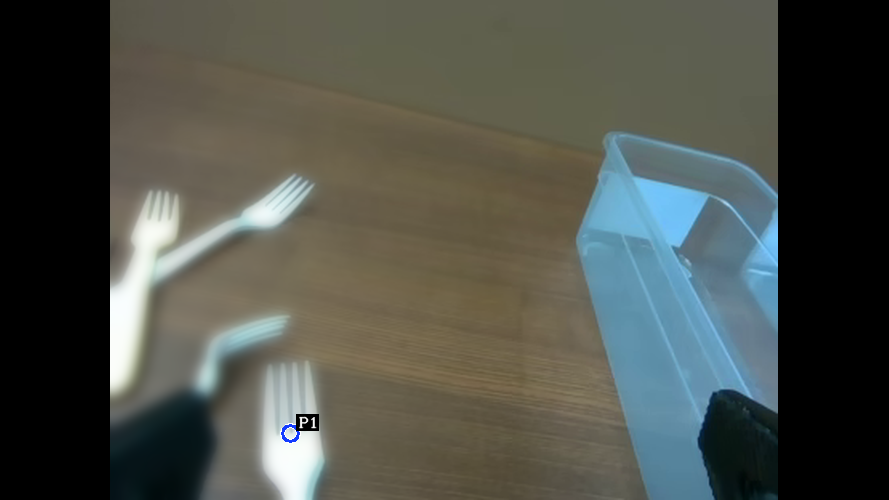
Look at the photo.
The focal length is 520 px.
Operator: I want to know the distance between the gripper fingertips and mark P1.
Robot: Approx. 0.185 meters.
